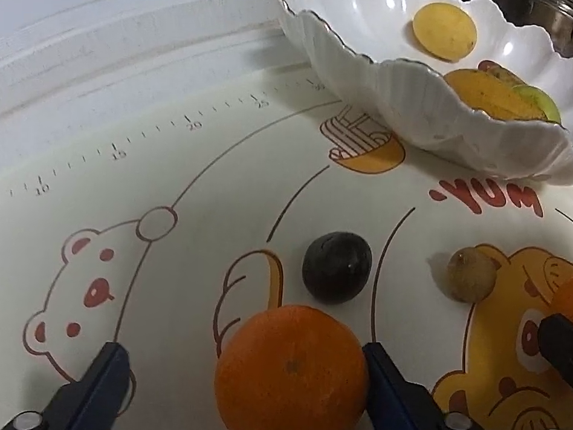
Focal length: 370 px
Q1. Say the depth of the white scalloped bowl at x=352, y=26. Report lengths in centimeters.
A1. 27.3 cm

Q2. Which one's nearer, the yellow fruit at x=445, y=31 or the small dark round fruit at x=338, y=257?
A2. The small dark round fruit

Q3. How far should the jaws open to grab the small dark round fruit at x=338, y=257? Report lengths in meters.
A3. 0.026 m

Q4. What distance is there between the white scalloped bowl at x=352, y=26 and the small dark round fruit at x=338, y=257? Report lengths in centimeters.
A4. 25.2 cm

